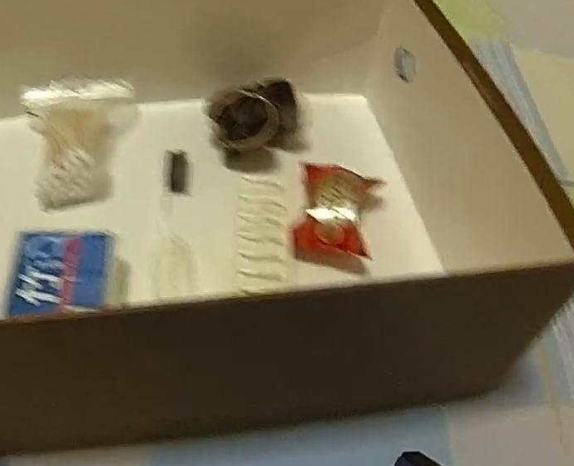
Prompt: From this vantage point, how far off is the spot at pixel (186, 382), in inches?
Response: approximately 9.2 inches

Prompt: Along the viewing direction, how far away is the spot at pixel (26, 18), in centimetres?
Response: approximately 34.5 centimetres

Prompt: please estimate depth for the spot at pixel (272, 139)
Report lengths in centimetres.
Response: approximately 40.7 centimetres

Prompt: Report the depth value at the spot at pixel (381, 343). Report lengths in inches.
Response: approximately 9.4 inches

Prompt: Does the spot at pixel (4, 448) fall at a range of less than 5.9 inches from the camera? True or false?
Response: false

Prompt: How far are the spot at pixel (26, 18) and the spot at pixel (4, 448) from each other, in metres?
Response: approximately 0.255 metres

